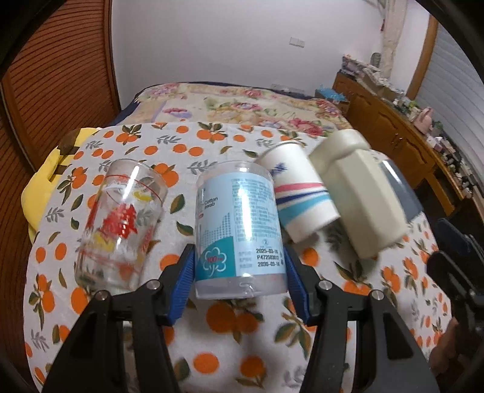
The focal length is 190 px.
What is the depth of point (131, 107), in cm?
78.2
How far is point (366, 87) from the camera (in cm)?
124.2
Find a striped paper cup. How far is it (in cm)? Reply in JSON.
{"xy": [306, 208], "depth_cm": 15.1}
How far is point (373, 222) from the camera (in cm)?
14.5
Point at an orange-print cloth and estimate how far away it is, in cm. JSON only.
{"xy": [244, 344], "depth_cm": 11.9}
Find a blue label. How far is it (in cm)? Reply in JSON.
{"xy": [237, 231], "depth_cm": 9.2}
